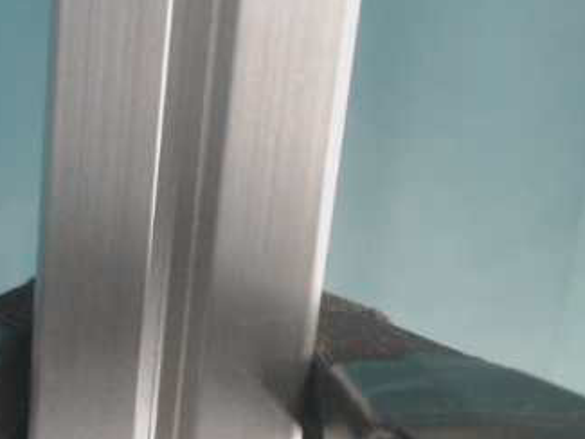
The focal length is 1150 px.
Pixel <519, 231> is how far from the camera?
Relative to the camera, pixel <519, 231> sits at a depth of 46.5 centimeters.
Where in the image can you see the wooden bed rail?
This image doesn't seem to have a wooden bed rail in it.
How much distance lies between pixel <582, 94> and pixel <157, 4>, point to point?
The straight-line distance between pixel <582, 94> and pixel <157, 4> is 36.3 centimeters.
